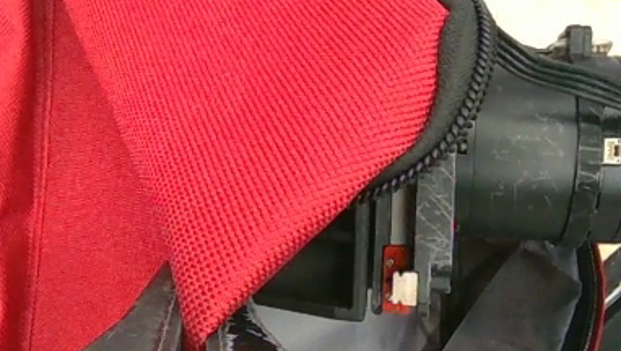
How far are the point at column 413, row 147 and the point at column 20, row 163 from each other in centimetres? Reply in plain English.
It comes to 19.6 cm.
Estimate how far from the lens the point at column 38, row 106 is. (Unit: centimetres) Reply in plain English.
Looks like 27.2 cm.
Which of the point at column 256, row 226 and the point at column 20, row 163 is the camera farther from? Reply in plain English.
That would be the point at column 20, row 163.
